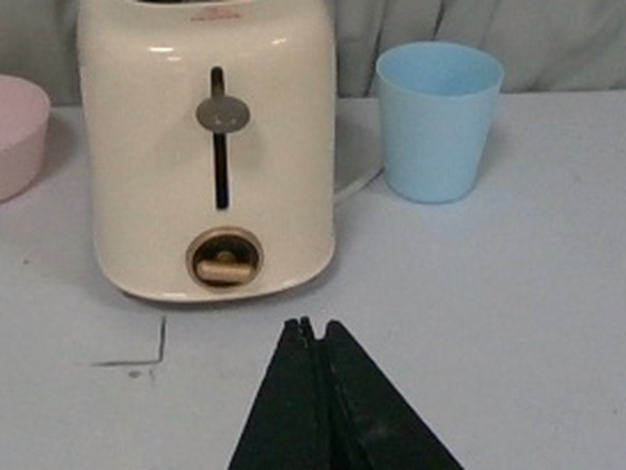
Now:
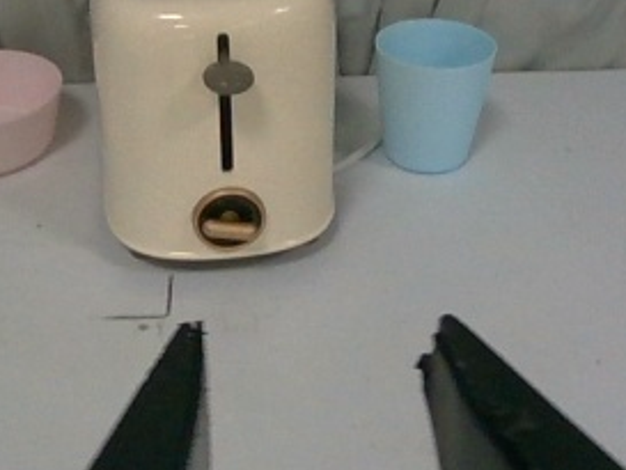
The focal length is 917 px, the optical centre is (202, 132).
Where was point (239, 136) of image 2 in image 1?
[235, 174]
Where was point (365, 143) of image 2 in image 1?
[366, 171]
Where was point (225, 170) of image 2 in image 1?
[220, 209]
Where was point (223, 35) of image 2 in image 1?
[217, 69]
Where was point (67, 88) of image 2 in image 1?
[56, 112]
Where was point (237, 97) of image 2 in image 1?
[232, 135]
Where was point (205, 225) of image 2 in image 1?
[199, 266]
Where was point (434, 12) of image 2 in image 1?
[437, 34]
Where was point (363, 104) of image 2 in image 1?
[364, 128]
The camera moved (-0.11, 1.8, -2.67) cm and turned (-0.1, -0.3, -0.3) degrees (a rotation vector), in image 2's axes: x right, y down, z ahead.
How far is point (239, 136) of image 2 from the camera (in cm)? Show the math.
In image 1: (235, 174)
Lens distortion: small
With the camera's turn undone = (235, 174) rotated by (0.1, 0.3, 0.3) degrees = (240, 173)
Parallax in y = 173 - 136 = 37 px
Pixels from centre = 173 - 132 = 41 px
Depth = (focal length · move down - pixels from centre · move ahead) / parallax = (917 · 1.8 - 41 · (-2.67)) / 37 = (1650.6 - (-109.47)) / 37 = 1760.07 / 37 = 47.6 cm
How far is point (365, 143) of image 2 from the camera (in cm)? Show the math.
In image 1: (366, 171)
Lens distortion: small
With the camera's turn undone = (366, 171) rotated by (0.1, 0.3, 0.3) degrees = (371, 170)
Parallax in y = 170 - 143 = 27 px
Pixels from centre = 170 - 132 = 38 px
Depth = (focal length · move down - pixels from centre · move ahead) / parallax = (917 · 1.8 - 38 · (-2.67)) / 27 = (1650.6 - (-101.46)) / 27 = 1752.06 / 27 = 64.9 cm
